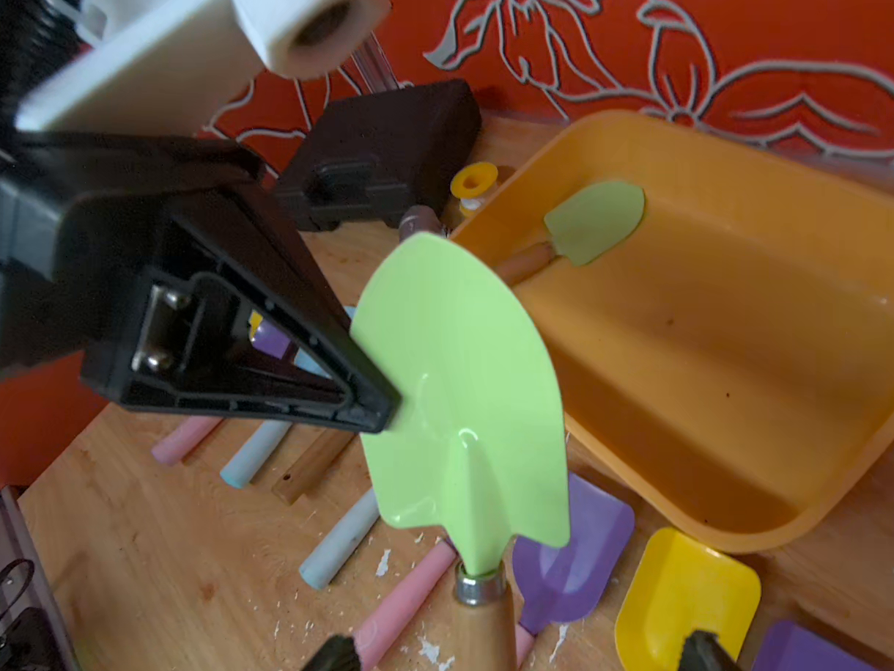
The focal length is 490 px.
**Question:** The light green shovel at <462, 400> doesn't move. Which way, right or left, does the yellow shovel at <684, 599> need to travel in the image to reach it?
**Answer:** Left.

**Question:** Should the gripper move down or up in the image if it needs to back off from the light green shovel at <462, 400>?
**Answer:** Down.

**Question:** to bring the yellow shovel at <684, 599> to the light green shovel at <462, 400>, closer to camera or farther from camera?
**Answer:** Closer.

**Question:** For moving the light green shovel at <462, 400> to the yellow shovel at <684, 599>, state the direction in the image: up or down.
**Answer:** Down.

